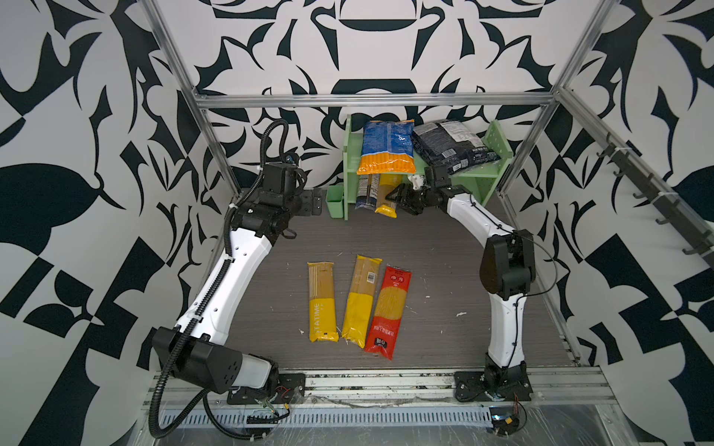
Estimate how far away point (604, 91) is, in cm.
76.9
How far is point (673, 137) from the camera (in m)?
0.604
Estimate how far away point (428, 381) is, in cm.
76.3
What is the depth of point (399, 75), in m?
0.906
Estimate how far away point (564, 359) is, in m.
0.816
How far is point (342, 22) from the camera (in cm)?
79.5
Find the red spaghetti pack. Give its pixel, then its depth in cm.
(384, 331), 82.1 cm
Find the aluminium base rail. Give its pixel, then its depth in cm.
(420, 400), 73.8 cm
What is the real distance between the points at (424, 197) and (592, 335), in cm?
61.0
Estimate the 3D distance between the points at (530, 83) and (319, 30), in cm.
69.7
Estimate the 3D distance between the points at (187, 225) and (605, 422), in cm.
130.2
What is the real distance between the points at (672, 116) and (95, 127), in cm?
124.2
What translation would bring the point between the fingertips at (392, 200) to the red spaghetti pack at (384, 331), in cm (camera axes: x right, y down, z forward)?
-4.1, 39.0, -15.3
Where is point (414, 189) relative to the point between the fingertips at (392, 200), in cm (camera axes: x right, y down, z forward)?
6.2, -3.2, -7.6
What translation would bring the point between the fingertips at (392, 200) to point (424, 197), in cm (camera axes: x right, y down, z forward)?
8.5, -0.2, -11.7
